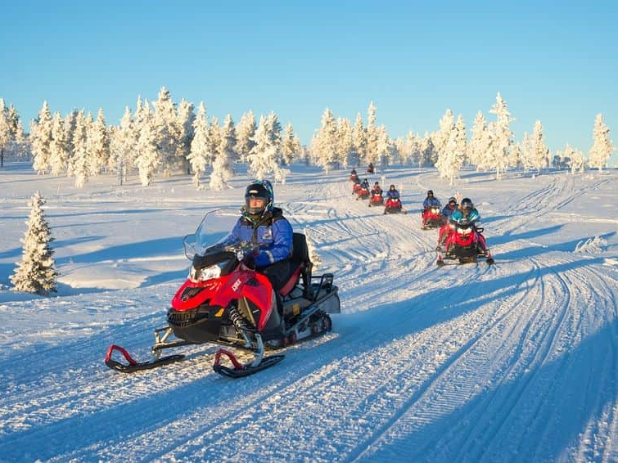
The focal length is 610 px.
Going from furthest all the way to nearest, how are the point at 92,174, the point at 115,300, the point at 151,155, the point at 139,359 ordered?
the point at 92,174 → the point at 151,155 → the point at 115,300 → the point at 139,359

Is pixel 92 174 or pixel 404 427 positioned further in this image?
pixel 92 174

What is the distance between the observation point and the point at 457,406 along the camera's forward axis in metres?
5.19

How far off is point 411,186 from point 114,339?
58.0 meters

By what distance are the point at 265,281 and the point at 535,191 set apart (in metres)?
55.1

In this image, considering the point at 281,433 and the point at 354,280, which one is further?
the point at 354,280

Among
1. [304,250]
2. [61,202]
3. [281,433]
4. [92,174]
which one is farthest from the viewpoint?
[92,174]

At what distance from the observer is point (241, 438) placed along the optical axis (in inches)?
174

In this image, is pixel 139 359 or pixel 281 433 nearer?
pixel 281 433

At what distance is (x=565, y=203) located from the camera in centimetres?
4642

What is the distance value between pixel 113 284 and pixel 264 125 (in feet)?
153

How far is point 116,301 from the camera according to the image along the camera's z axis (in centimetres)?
1039

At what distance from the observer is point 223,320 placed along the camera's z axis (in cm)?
622

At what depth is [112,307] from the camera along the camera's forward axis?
973 cm

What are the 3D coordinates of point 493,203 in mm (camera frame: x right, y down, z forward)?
(13604, -2088, 45141)

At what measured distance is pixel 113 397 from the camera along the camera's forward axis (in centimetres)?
531

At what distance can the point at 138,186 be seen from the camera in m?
61.6

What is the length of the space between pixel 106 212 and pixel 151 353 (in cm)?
3420

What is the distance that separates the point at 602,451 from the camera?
426 cm

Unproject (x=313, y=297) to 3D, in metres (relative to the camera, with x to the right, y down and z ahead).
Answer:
(0.07, 0.89, 8.27)

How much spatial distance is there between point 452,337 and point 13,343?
212 inches

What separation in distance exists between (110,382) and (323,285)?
12.0ft

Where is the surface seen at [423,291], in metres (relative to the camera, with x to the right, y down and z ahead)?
(2.21, 1.16, 11.80)
